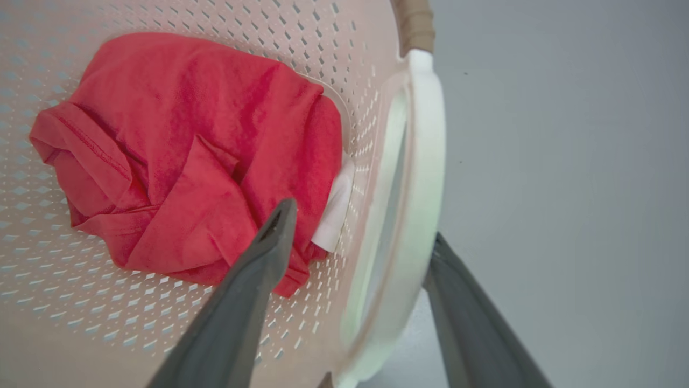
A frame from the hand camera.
- The surface at (450, 221) is less than 20 centimeters from camera, true? Reply YES or NO.
- NO
- Say the depth of the surface at (549, 243).
- About 32.5 centimeters
- The surface at (482, 25) from the surface at (635, 46), distance?
- About 21.0 centimeters
